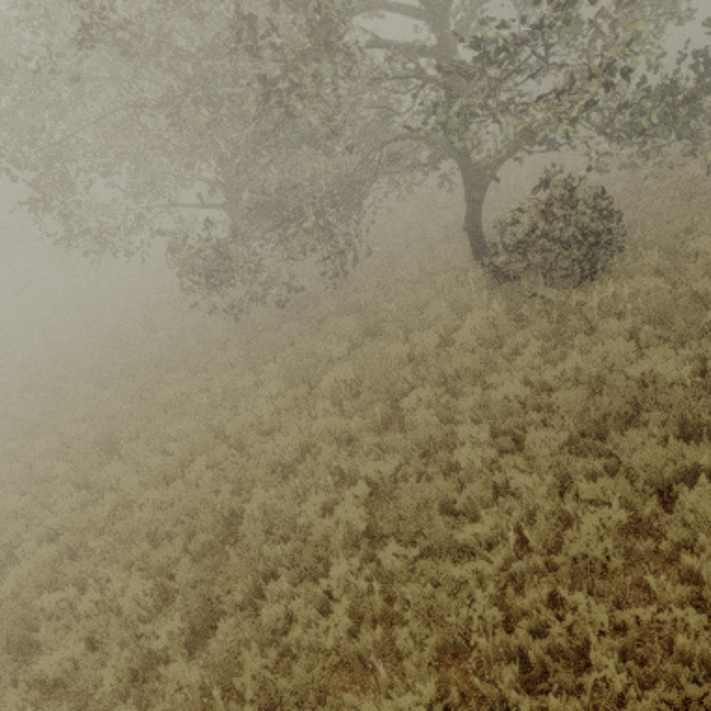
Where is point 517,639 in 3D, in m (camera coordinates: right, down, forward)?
(1.51, 2.66, 5.66)

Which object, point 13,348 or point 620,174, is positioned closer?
point 620,174

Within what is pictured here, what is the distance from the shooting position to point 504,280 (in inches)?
538

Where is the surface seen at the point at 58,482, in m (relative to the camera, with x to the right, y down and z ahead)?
(-6.14, 2.63, 11.94)

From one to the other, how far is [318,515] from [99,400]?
10.9m

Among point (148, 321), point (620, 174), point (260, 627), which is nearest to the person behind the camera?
point (260, 627)

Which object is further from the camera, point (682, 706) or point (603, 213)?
point (603, 213)

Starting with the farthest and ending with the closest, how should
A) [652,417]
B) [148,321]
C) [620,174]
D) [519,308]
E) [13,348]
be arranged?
1. [13,348]
2. [148,321]
3. [620,174]
4. [519,308]
5. [652,417]

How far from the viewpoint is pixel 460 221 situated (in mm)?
20900

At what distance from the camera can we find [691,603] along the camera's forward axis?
569cm

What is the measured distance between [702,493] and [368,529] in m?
3.81

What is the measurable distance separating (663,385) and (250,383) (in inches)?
326

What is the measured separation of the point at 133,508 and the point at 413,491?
518 cm

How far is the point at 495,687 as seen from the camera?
5.50m

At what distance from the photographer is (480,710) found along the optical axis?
195 inches

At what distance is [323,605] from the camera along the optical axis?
6.95 m

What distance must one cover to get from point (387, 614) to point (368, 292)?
1133cm

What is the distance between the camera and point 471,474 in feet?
26.3

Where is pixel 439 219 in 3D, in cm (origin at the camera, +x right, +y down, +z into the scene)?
(286, -472, 2103)

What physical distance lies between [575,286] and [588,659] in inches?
323

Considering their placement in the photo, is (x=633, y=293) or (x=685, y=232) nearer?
(x=633, y=293)

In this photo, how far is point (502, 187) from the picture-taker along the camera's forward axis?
22.5m

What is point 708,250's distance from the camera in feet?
39.1
